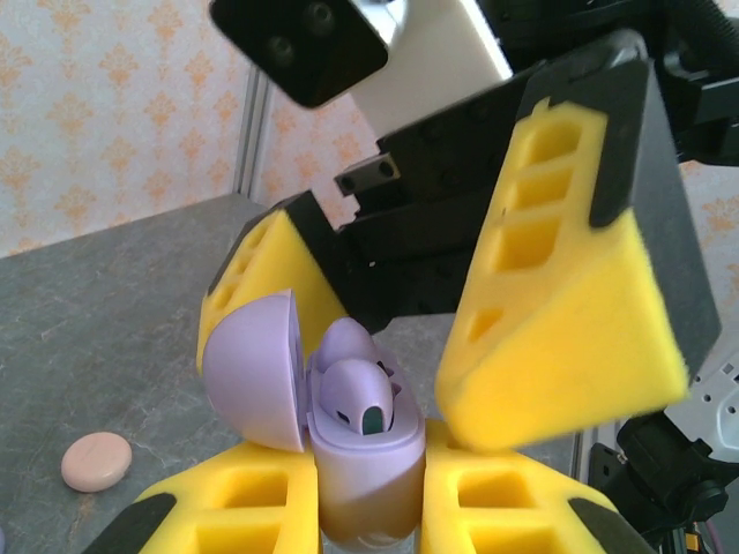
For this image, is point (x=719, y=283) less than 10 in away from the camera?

No.

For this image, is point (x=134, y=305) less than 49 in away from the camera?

Yes.

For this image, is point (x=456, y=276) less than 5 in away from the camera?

No.

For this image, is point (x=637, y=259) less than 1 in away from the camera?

No.

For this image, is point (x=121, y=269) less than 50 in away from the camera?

Yes.

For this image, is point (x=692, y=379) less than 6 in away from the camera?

Yes.

